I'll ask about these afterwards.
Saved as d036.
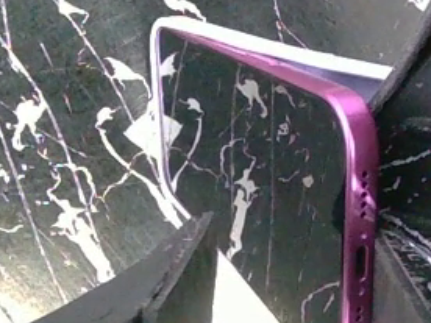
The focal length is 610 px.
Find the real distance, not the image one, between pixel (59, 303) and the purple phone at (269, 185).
6 in
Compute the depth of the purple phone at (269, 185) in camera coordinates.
6 in
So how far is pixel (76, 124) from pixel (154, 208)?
2 in
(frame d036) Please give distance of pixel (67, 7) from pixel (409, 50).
7 in
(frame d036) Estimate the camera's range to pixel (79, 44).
10 in
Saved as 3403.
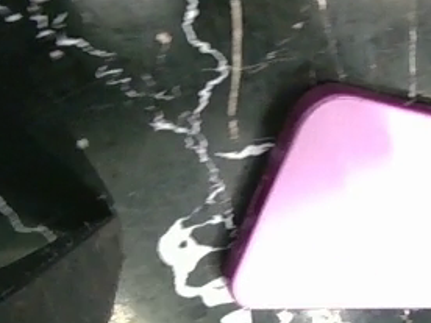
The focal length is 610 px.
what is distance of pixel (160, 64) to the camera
5 in
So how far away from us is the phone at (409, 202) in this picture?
7 in
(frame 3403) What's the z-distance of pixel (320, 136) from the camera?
6 in
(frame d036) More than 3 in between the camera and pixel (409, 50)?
yes
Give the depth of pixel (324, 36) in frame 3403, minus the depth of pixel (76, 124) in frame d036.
-5 in
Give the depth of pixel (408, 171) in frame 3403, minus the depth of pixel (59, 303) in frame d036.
-4 in
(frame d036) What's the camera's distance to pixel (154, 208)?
11 in
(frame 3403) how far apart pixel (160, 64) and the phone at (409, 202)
3 in
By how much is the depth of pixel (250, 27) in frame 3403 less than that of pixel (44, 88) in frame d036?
5 in
